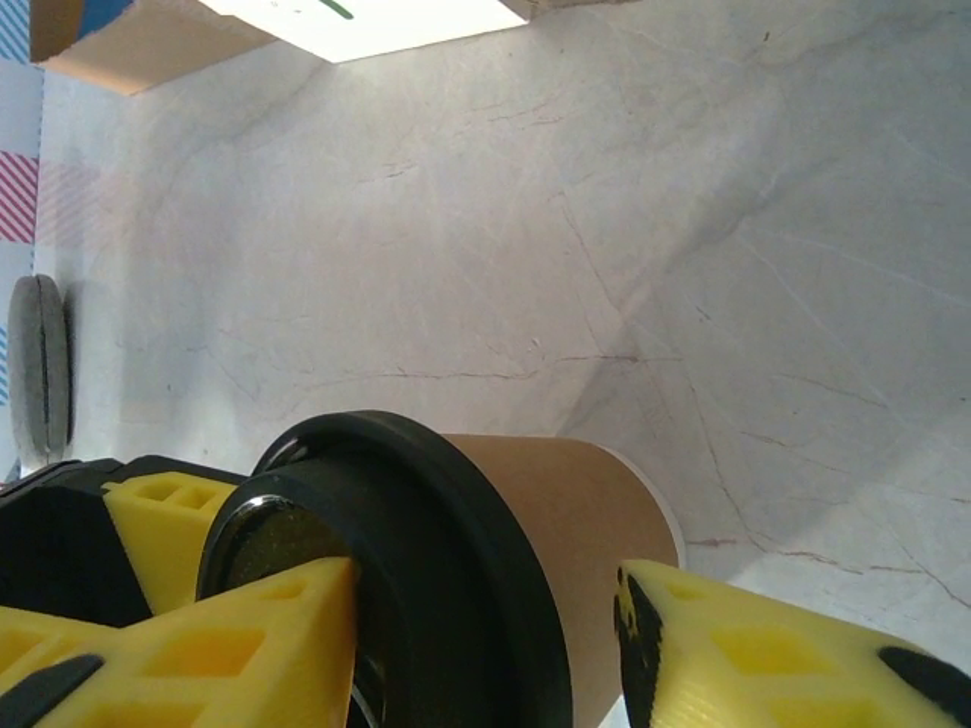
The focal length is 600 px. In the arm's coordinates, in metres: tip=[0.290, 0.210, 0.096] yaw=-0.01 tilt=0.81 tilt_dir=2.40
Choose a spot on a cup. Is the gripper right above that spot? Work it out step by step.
Cup: at (592, 517)
Where the gripper would land: (488, 590)
Gap right in the picture ≈ -0.003 m
Gap up in the picture ≈ 0.004 m
Picture right, in the arm's axes = (cos(yaw), sin(yaw)) = (cos(-0.01), sin(-0.01)) = (1.000, -0.010)
Picture up, in the arm's axes = (-sin(yaw), cos(yaw)) = (0.010, 1.000)
Move = gap right * picture right + gap up * picture up = -0.003 * (1.000, -0.010) + 0.004 * (0.010, 1.000) = (-0.003, 0.004) m
New position = tip + move = (0.290, 0.210) + (-0.003, 0.004) = (0.287, 0.214) m
Length of the move = sqrt((-0.003)^2 + 0.004^2) = 0.005 m
Lined up (within 0.02 m)? 0.005 < 0.02, so yes
